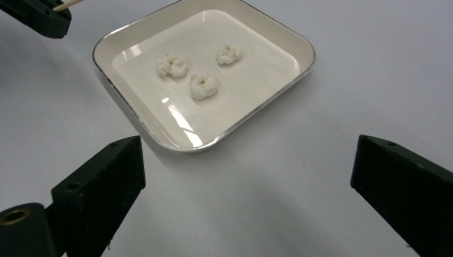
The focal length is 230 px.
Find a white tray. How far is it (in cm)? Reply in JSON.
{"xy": [186, 30], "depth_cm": 23.7}
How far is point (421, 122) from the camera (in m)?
0.174
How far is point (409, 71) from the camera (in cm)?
20.2
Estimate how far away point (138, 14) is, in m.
0.257
